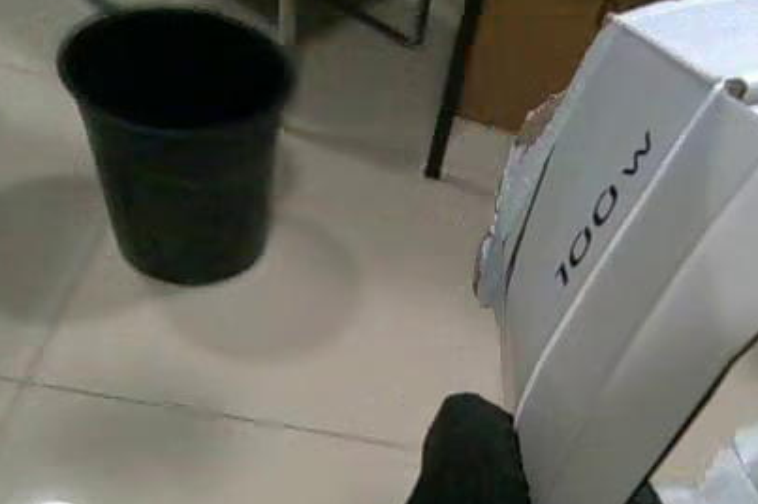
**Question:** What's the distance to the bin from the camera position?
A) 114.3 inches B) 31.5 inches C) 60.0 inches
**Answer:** B)

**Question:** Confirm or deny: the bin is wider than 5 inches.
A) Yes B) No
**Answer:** A)

